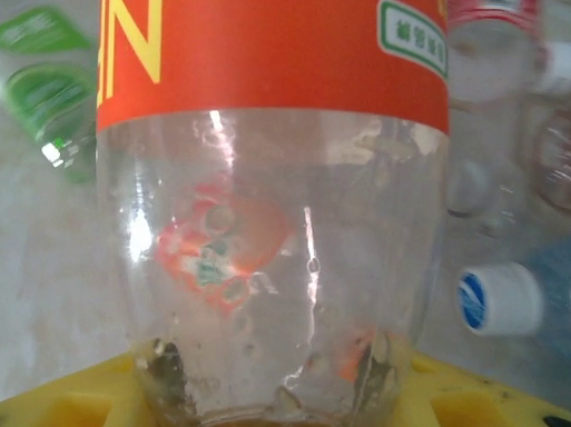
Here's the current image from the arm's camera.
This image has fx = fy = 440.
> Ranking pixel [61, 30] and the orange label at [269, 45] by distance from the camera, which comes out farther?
Pixel [61, 30].
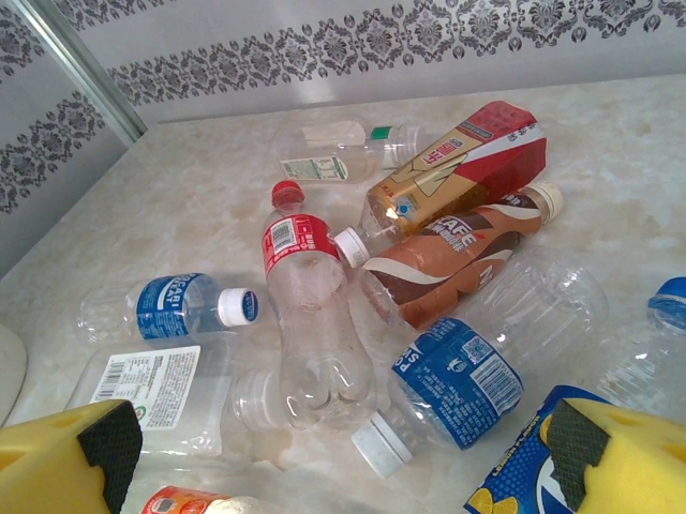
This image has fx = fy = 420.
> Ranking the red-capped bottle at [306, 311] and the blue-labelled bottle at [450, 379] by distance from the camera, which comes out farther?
The red-capped bottle.
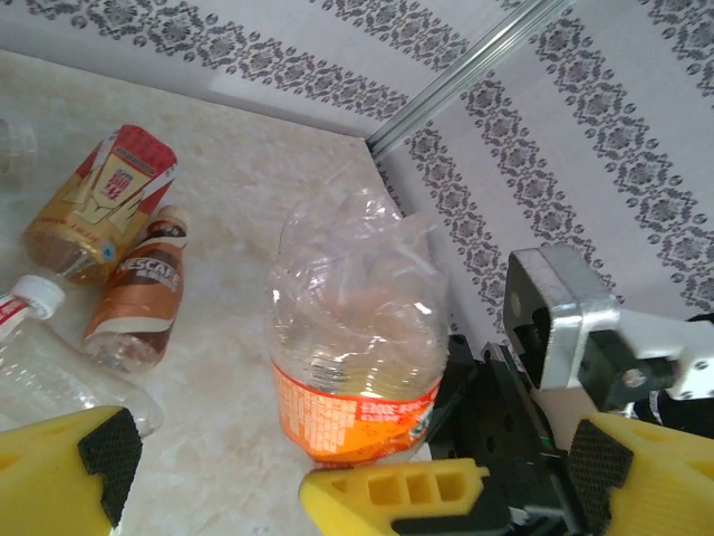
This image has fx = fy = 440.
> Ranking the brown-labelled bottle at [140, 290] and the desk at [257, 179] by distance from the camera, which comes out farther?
The desk.
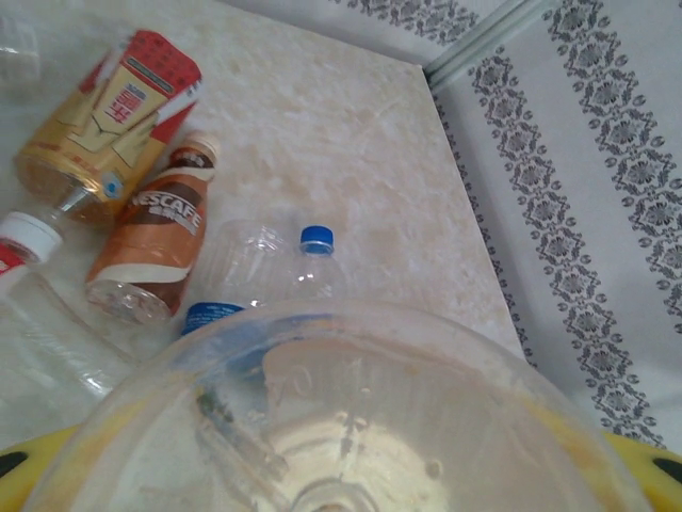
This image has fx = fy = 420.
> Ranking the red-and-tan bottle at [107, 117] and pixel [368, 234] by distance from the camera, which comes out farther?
Pixel [368, 234].
